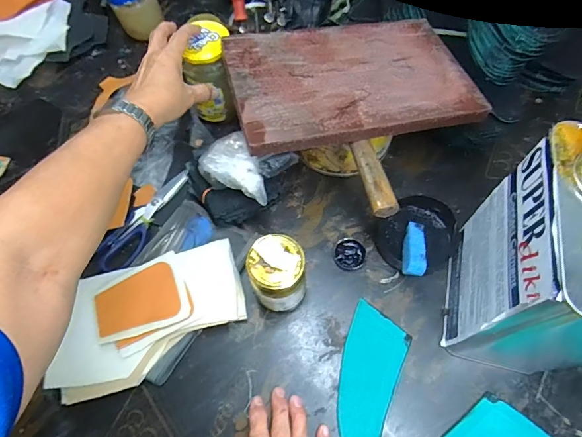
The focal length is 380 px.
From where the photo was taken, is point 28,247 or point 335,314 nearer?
point 28,247

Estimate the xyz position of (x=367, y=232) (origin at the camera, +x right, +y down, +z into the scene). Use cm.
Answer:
(10.2, 1.9, 51.0)

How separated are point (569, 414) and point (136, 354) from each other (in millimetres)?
475

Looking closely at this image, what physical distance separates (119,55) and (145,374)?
52.2 centimetres

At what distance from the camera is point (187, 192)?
53.1cm

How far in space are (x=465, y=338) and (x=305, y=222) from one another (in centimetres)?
23.4

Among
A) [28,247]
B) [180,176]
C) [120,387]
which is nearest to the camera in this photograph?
[28,247]

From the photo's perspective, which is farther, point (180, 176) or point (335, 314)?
point (180, 176)

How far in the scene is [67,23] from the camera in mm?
681

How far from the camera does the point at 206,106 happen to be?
0.558 m

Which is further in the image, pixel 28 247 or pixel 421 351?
pixel 421 351

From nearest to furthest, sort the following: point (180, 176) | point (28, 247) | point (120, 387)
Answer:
point (28, 247) → point (120, 387) → point (180, 176)

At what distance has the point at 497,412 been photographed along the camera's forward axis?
40.8 centimetres

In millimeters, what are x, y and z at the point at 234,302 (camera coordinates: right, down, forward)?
(-66, 97, 445)

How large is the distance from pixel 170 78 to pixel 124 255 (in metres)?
0.236

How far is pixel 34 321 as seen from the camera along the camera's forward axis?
232 mm

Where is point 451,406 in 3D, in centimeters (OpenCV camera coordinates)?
(17.6, 20.6, 42.0)

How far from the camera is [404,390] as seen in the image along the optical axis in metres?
0.430

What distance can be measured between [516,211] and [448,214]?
172 millimetres

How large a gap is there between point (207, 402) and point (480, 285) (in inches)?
12.53

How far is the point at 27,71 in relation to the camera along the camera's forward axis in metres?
0.632

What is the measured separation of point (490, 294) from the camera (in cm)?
34.8

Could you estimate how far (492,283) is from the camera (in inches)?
13.75
